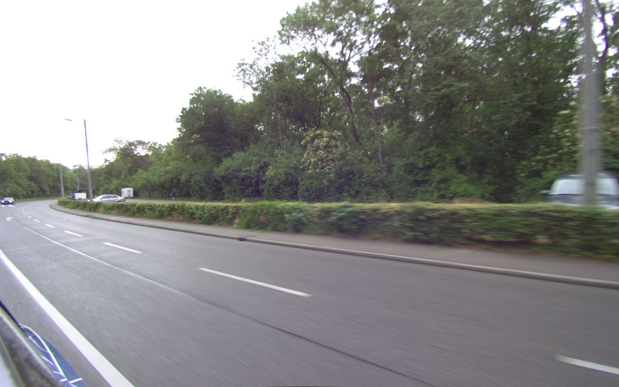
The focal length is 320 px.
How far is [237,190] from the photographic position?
35.2 metres

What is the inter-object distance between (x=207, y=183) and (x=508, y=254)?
45.7 metres

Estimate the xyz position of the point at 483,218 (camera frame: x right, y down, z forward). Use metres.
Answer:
(4.07, 0.58, 7.32)

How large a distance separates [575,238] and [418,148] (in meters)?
16.1

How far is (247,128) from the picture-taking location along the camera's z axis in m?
48.1

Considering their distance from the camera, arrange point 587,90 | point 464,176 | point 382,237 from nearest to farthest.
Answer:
point 587,90 < point 382,237 < point 464,176

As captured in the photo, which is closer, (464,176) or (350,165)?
(464,176)

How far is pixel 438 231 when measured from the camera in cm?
797

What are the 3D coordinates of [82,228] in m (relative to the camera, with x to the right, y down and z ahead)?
(-11.33, 1.81, 16.40)

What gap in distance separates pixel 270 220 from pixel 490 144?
2083 cm

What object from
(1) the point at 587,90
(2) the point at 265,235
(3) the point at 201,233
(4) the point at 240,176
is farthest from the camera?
(4) the point at 240,176

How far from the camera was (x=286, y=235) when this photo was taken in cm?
1089

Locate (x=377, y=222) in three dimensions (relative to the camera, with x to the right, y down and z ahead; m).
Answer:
(2.07, 0.84, 9.21)

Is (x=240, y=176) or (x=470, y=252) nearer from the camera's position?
(x=470, y=252)

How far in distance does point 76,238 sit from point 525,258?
1443 cm

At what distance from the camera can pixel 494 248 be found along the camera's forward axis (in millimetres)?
7170

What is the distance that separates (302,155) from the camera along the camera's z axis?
3107cm

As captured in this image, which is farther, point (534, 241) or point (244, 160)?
point (244, 160)

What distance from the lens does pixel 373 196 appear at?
23.7m

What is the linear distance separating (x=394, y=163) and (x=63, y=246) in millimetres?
23080

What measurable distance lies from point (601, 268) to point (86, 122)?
1547 inches

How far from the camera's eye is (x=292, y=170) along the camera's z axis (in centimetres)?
2882

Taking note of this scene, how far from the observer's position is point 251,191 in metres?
33.7
